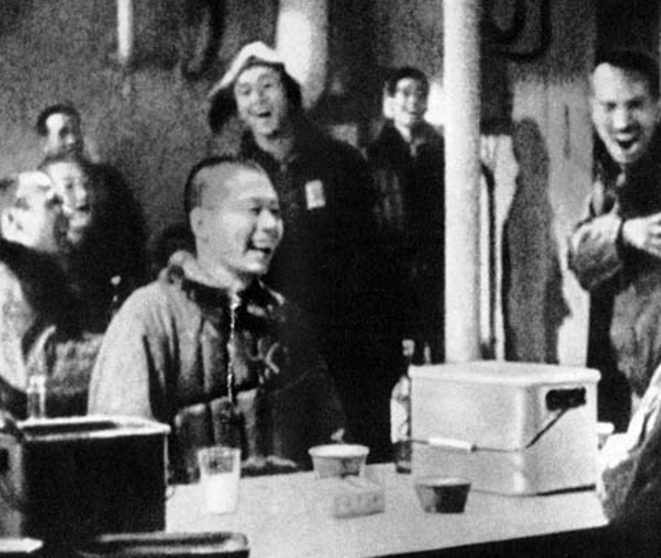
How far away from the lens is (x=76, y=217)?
3422 millimetres

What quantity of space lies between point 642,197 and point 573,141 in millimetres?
266

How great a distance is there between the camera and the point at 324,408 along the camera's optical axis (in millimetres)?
3852

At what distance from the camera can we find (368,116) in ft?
12.6

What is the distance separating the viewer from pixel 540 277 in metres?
3.95

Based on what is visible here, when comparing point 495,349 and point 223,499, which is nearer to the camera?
point 223,499

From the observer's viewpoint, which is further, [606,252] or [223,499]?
[606,252]

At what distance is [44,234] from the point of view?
3394mm

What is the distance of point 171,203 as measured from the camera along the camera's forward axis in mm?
3556

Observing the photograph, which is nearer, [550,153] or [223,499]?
[223,499]

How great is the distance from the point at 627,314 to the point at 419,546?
1.20m

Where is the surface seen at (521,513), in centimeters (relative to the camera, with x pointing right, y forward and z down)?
(45, 320, 56)

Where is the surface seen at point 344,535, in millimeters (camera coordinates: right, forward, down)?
(32, 2953, 561)

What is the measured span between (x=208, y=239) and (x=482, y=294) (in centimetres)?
87

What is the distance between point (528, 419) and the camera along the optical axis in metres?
3.34

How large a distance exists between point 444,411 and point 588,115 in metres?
0.97

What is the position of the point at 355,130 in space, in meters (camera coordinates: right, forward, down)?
(0.07, 3.83, -0.42)

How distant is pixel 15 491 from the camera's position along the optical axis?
2656 mm

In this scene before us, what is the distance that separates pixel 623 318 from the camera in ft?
12.4

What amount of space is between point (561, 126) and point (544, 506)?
1.15 meters

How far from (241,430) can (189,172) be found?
722 millimetres
